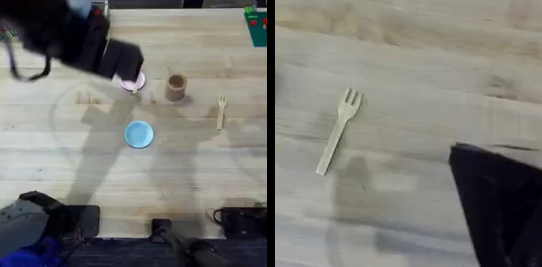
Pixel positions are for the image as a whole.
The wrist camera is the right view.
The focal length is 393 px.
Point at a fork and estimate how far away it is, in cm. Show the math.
Pixel: (340, 130)
Edge pixels: (327, 171), (355, 89)
Apparent size = √((355 - 327)² + (171 - 89)²) = 87 px
True size ≈ 10.6 cm
Distance from the camera = focal length · true size / apparent size = 393 · 10.6 / 87 = 47.9 cm
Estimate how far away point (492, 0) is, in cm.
49.7
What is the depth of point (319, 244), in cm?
46.7
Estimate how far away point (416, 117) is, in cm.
48.2
